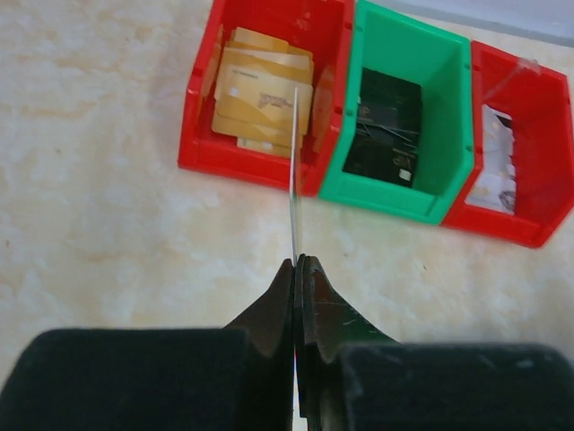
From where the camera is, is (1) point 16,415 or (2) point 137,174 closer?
(1) point 16,415

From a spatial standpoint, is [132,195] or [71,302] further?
[132,195]

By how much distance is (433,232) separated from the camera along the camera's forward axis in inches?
15.39

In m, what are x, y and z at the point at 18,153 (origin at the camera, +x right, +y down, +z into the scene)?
(-0.218, -0.050, 0.320)

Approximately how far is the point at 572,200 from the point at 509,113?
0.140 metres

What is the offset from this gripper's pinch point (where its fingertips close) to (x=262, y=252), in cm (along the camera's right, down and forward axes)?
(-2.8, 1.3, 19.4)

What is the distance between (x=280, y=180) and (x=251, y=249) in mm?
66

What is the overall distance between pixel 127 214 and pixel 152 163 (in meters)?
0.050

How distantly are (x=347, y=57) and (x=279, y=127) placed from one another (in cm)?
8.9

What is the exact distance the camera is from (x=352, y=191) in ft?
1.112

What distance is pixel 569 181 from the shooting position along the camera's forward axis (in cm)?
36.1

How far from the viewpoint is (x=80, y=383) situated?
1.26 inches

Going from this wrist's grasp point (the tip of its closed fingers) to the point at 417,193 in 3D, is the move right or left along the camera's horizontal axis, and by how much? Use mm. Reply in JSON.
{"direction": "right", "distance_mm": 111}

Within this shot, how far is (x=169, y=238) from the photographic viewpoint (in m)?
0.329

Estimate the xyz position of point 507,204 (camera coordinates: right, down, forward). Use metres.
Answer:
(0.241, -0.012, 0.412)

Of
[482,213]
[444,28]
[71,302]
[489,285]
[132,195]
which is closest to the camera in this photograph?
[71,302]

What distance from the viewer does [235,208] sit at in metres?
0.349

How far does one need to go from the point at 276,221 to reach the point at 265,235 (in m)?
0.017

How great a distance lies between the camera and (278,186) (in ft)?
1.094

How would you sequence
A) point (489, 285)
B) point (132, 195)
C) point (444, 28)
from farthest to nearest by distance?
point (444, 28) > point (489, 285) > point (132, 195)

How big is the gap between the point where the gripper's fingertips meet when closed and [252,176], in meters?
0.189

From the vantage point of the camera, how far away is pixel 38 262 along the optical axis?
301 millimetres

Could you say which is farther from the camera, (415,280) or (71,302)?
(415,280)

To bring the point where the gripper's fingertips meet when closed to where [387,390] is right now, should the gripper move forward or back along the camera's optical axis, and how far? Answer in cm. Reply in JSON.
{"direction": "back", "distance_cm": 11.8}

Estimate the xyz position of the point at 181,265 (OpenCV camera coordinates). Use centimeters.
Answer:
(-8.7, 4.1, 32.5)

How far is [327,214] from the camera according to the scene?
369 millimetres

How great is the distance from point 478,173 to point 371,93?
141 mm
